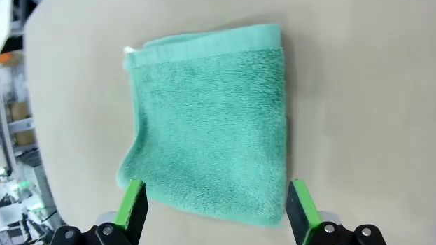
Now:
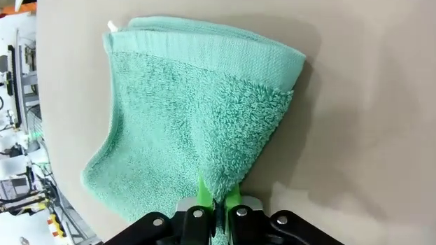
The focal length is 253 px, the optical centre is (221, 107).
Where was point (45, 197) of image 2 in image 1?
[44, 244]
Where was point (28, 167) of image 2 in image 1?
[24, 214]
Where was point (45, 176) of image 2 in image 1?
[42, 222]
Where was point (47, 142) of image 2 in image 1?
[49, 178]
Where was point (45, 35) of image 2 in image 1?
[39, 75]
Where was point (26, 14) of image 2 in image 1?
out of view
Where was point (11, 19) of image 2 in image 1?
out of view
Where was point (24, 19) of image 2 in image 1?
out of view
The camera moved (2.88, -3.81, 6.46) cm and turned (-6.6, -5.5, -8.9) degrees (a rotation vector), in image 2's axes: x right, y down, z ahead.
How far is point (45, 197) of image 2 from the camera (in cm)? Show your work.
Match in image 1: (44, 244)
Lens distortion: too large to triangulate
Depth by eye ≈ 156.1 cm
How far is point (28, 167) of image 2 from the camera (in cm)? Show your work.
Match in image 1: (24, 214)
Lens distortion: too large to triangulate
Depth by eye ≈ 125.5 cm
